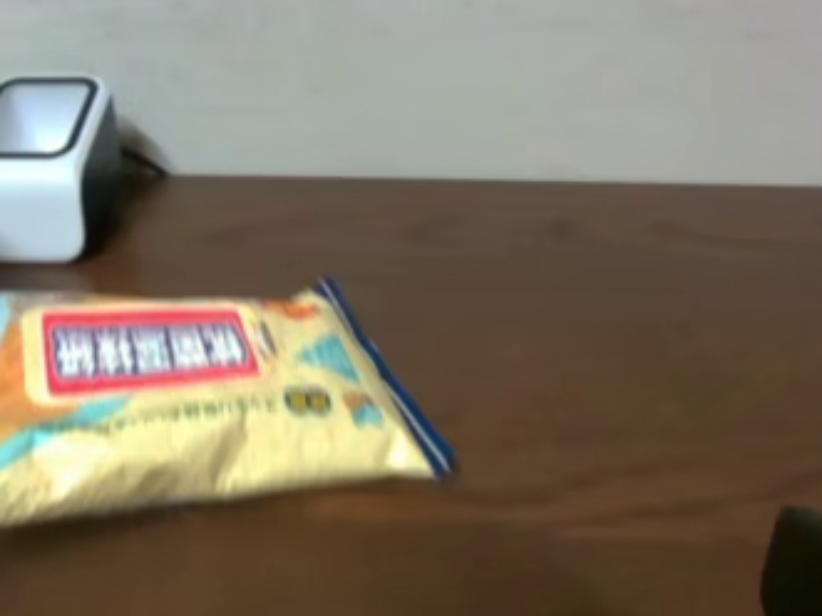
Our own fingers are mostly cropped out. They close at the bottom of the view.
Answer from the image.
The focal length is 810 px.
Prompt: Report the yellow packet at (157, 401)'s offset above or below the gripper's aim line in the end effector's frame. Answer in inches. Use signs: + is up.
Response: -3.6

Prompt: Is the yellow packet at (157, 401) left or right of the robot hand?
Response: left

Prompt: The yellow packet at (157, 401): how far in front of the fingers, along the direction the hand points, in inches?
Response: 7.5

